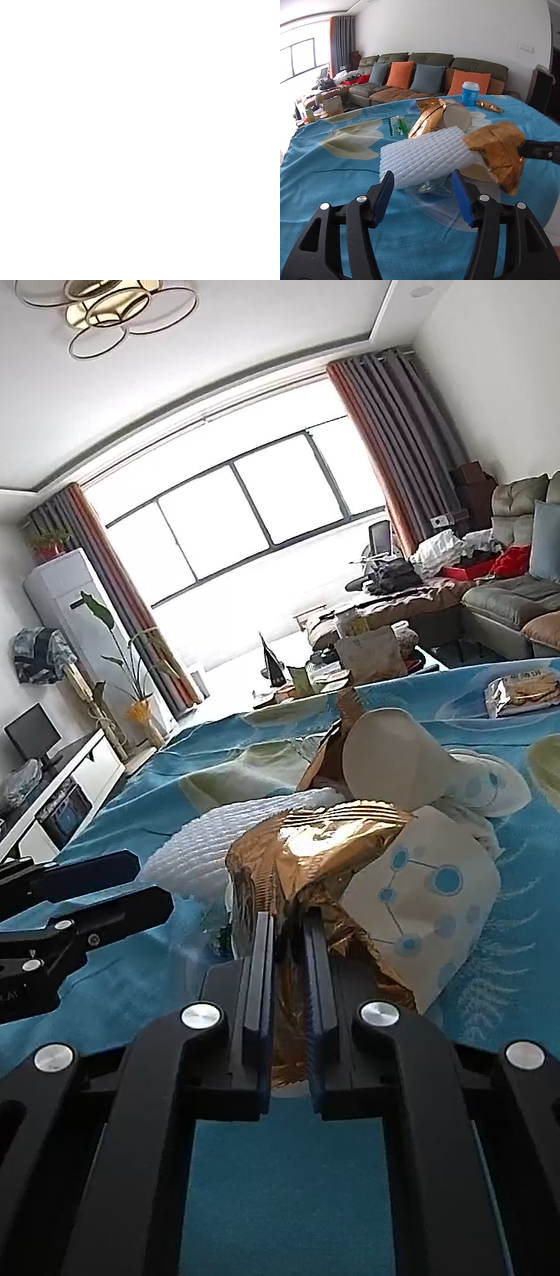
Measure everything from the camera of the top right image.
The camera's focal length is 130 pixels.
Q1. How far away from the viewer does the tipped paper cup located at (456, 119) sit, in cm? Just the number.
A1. 20.6

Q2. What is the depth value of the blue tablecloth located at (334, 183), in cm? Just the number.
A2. 16.3

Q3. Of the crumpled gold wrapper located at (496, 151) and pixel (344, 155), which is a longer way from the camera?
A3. pixel (344, 155)

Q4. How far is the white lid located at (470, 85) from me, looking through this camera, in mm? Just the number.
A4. 378

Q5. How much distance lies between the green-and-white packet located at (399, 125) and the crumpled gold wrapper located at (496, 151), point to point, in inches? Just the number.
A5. 6.9

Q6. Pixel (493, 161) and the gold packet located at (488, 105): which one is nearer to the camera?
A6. pixel (493, 161)

